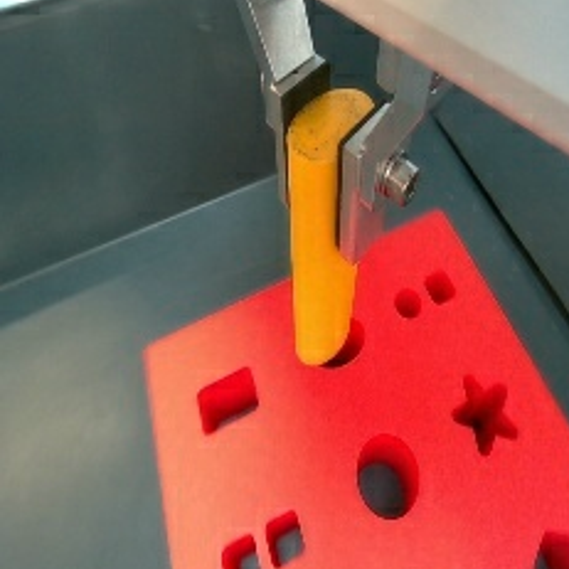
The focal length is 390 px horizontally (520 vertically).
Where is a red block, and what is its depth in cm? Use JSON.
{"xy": [432, 392], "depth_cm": 23.5}
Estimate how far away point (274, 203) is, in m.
0.373
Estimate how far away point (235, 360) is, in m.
0.250
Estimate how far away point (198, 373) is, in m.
0.248
